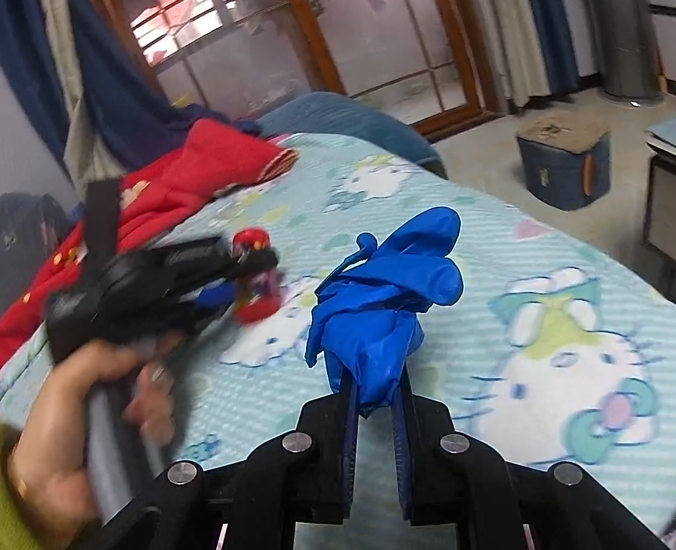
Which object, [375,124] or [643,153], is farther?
[643,153]

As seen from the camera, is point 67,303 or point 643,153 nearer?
point 67,303

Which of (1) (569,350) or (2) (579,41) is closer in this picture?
(1) (569,350)

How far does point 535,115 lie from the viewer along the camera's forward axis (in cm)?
162.2

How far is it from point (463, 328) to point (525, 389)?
2.06 inches

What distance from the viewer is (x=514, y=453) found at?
0.125m

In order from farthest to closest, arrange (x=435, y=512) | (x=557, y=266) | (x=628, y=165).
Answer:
(x=628, y=165), (x=557, y=266), (x=435, y=512)

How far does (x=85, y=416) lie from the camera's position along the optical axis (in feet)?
0.513

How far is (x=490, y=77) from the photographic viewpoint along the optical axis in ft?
5.539

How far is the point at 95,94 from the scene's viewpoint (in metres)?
1.066

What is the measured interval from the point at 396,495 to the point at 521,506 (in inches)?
3.45

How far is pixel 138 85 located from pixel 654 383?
1660mm

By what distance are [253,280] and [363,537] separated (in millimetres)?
202

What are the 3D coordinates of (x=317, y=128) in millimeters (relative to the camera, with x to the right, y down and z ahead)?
(-63, -404, 971)

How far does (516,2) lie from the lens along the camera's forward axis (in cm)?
126.6

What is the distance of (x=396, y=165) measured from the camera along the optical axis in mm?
374

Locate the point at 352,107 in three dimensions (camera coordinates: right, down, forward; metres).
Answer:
(0.036, -0.508, 1.040)

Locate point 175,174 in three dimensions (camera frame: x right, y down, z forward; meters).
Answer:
(-0.256, -0.155, 0.524)

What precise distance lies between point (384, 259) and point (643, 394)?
0.128 metres

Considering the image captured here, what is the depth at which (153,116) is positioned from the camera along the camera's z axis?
1.291 metres

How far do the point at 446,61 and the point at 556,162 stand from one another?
114.3cm

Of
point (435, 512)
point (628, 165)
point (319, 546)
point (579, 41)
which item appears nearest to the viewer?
point (435, 512)

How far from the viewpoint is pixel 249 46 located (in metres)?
1.473
